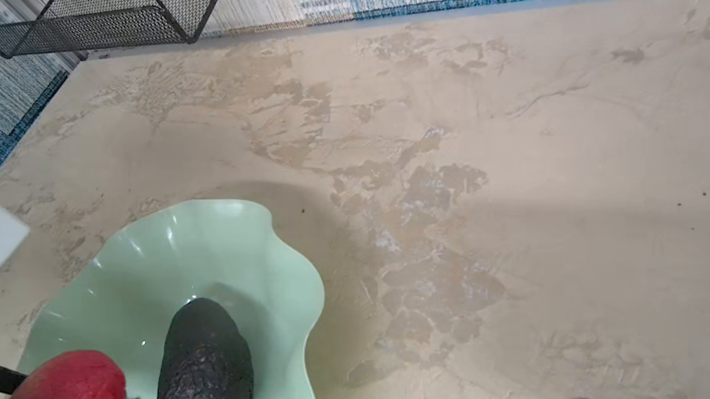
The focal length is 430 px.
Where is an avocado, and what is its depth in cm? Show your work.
Pixel: (206, 383)
Edge pixels: (161, 369), (252, 378)
Size in pixels = √((252 - 161)² + (378 - 369)²) = 91 px
Real size ≈ 5.5 cm
Depth = focal length · real size / size in pixels = 430 · 5.5 / 91 = 26.0 cm
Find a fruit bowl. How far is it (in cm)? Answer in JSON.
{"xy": [206, 249], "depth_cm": 32.7}
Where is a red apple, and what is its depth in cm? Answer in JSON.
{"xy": [75, 388], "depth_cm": 23.7}
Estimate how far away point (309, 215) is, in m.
0.36
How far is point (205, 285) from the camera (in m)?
0.34
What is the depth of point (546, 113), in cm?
34.0
